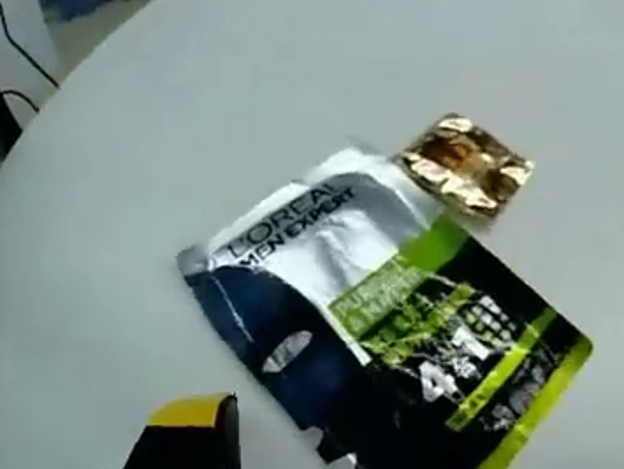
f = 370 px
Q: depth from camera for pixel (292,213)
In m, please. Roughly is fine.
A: ~0.18 metres
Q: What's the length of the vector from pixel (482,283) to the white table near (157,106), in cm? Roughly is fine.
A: ~24 centimetres
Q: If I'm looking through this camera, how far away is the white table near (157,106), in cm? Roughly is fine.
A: ~24 centimetres
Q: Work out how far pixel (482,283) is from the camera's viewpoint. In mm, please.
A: ~150 millimetres
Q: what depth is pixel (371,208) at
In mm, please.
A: ~178 millimetres
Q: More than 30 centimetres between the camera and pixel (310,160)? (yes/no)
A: no
